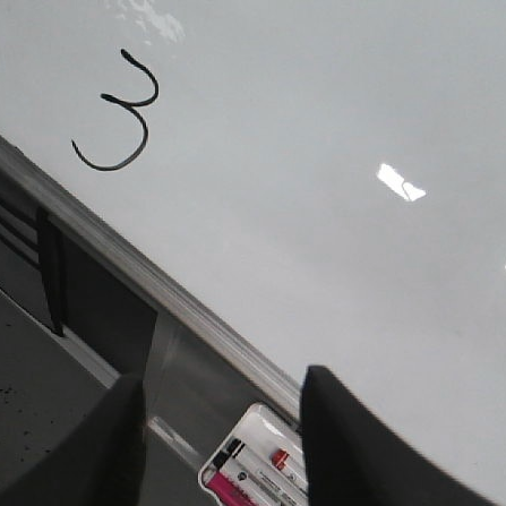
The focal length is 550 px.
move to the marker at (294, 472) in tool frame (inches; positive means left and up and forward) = -2, -10, 11
